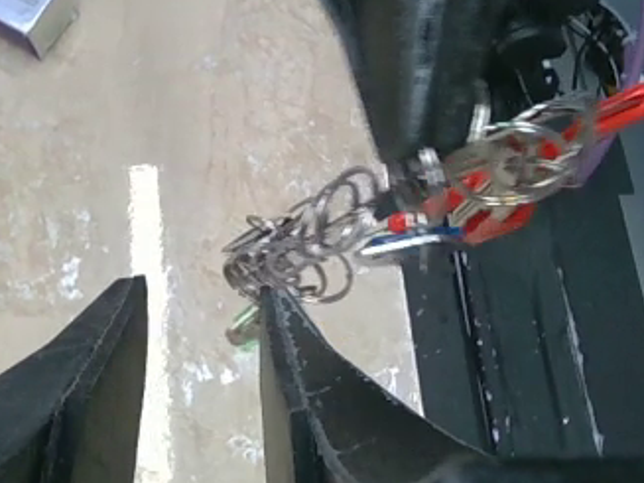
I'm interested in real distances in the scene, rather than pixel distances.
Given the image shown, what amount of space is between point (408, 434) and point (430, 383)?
44.2 centimetres

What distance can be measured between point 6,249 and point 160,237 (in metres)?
0.108

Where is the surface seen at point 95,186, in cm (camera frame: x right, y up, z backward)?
(-16.2, 3.9, -53.4)

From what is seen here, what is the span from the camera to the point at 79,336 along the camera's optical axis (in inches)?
4.34

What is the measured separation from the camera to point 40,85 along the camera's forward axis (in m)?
0.550

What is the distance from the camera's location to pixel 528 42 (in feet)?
1.494

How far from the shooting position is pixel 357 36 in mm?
151

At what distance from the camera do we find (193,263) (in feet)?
1.724

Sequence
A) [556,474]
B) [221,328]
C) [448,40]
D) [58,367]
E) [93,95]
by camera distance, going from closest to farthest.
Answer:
[556,474] → [58,367] → [448,40] → [221,328] → [93,95]

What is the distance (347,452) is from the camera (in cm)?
7.8

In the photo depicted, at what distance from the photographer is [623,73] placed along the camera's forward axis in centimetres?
56.6

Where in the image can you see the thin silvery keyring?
[300,247]

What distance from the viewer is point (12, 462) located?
67 millimetres

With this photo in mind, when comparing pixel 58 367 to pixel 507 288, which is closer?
pixel 58 367

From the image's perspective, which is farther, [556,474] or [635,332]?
[635,332]

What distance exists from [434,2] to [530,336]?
0.419 m

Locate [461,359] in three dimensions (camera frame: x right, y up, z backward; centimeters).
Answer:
(9.0, -7.6, -52.2)

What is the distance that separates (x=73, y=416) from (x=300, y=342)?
3.9 centimetres
